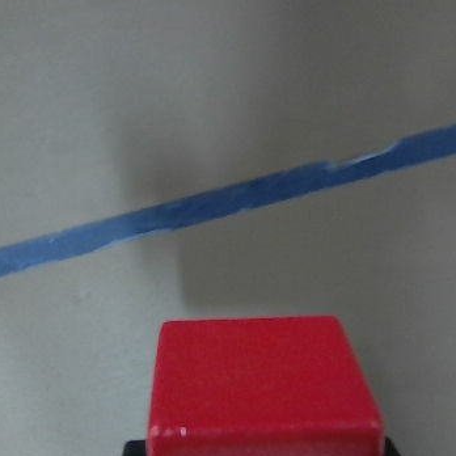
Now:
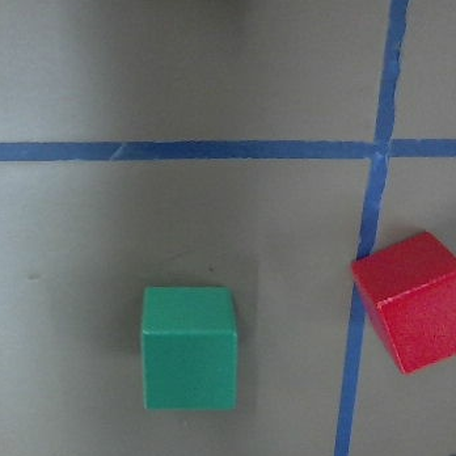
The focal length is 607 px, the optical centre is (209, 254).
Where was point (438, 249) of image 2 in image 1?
out of view
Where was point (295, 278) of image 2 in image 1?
out of view
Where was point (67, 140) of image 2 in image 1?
out of view
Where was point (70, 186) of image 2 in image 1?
out of view
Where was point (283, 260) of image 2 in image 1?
out of view
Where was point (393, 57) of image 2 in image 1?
out of view
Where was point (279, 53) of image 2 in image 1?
out of view
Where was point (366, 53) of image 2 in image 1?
out of view
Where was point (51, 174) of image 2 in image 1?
out of view
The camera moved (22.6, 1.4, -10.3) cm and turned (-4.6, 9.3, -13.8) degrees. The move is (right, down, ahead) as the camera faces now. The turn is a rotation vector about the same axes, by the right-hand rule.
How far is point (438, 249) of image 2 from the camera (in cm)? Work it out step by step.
In image 1: out of view, so can't triangulate
Depth by eye: about 32.3 cm
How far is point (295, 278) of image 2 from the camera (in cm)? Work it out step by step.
In image 1: out of view, so can't triangulate
Depth by eye: about 35.2 cm
